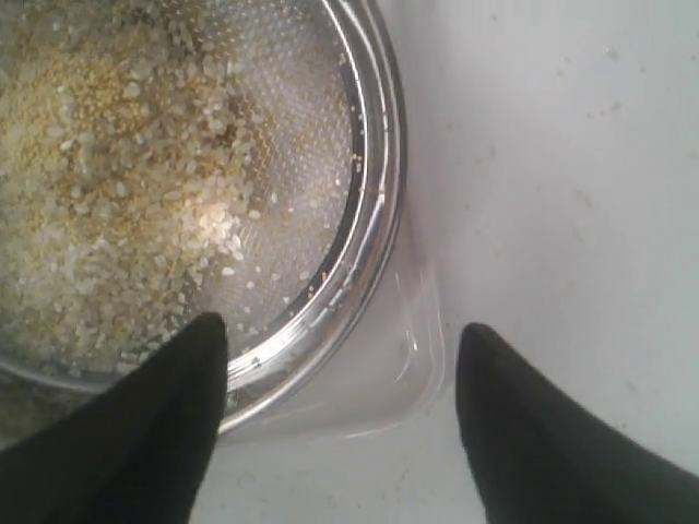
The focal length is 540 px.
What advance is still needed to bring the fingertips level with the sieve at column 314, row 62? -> 12 cm
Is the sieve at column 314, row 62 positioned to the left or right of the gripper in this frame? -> Left
